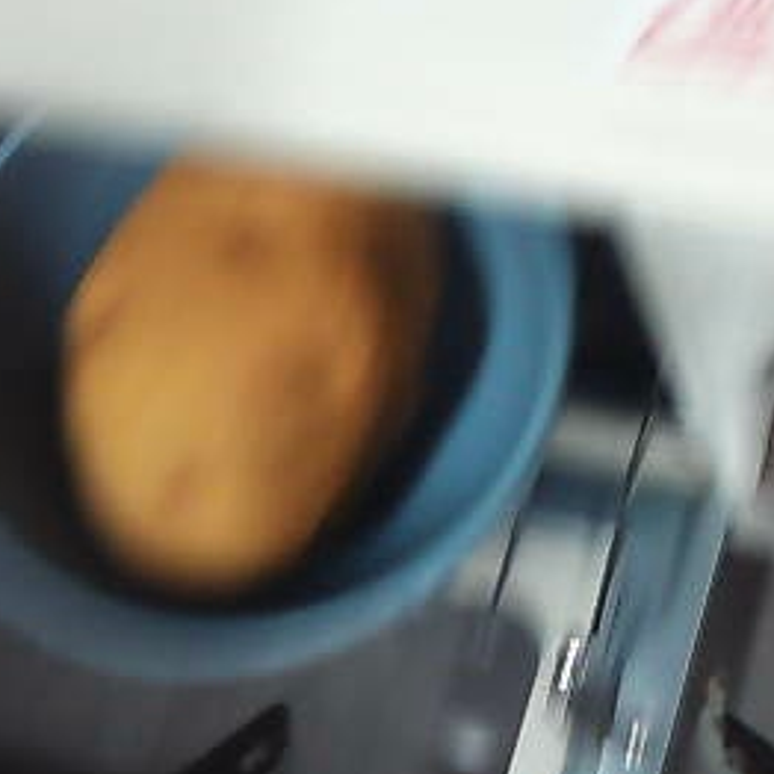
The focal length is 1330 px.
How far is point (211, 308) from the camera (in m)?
0.22
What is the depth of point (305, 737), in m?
0.35
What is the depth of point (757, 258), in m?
0.16
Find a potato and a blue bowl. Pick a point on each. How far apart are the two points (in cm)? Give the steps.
Potato: pixel (252, 311), depth ≈ 22.1 cm
Blue bowl: pixel (42, 205), depth ≈ 25.7 cm
Difference across the image ≈ 5.3 cm
Depth difference = 25.7 - 22.1 = 3.6 cm
Distance = sqrt(difference across the image^2 + depth difference^2) = sqrt(5.3^2 + 3.6^2) = 6.4 cm
